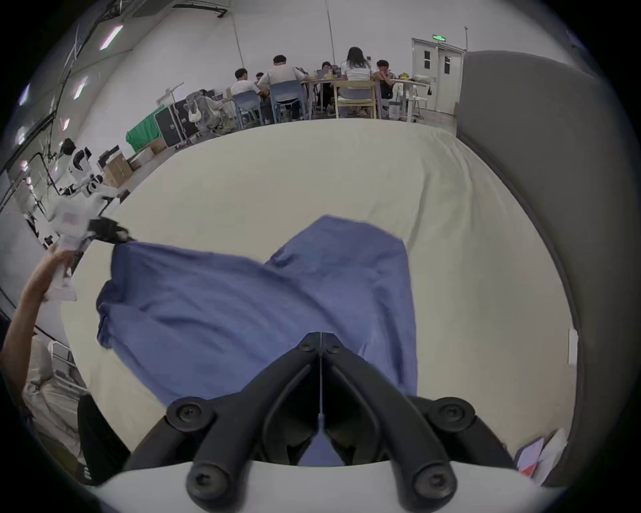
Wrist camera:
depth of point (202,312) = 0.255 meters
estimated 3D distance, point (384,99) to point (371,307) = 4.206 meters
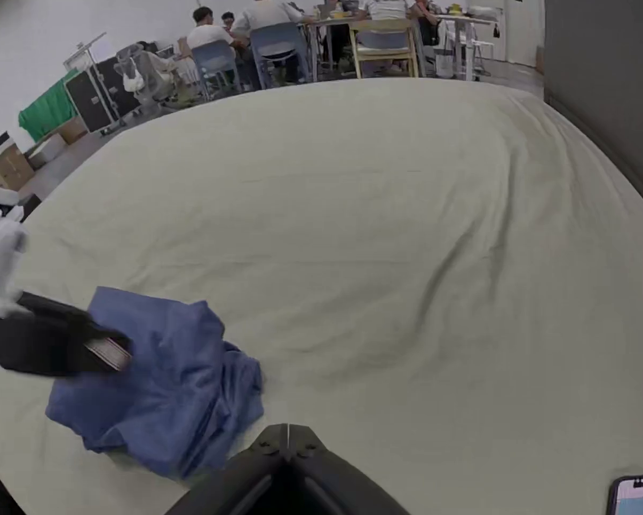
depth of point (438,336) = 0.284 meters
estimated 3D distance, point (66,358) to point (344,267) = 0.304 meters
